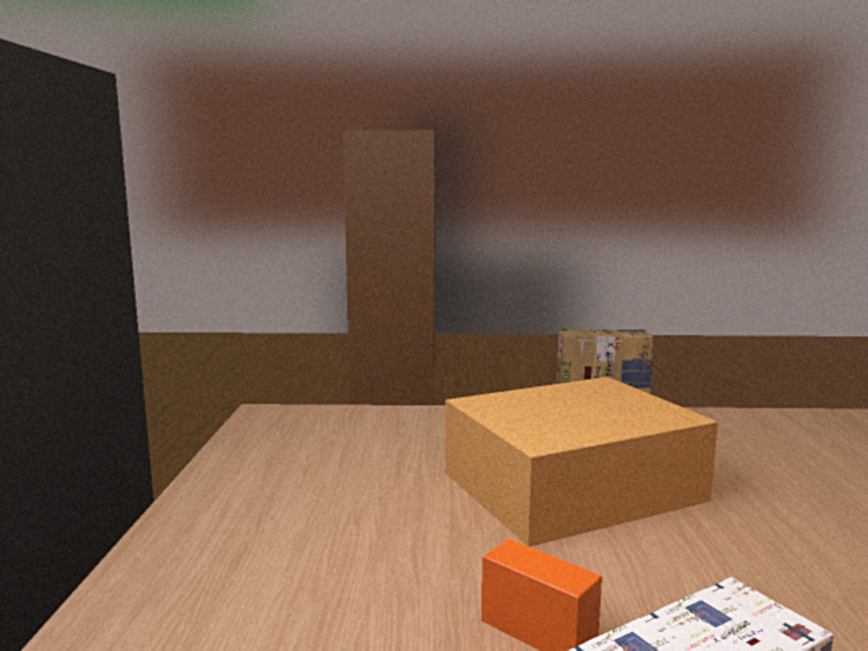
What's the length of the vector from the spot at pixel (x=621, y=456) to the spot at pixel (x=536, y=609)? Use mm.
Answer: 210
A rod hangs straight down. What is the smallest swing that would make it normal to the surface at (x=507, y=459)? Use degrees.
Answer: 90
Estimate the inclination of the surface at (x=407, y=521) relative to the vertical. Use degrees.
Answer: 90
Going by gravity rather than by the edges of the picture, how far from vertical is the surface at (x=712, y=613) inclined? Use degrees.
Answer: 90
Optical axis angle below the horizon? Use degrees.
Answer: 12
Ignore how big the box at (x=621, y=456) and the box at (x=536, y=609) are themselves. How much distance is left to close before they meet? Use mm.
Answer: 85
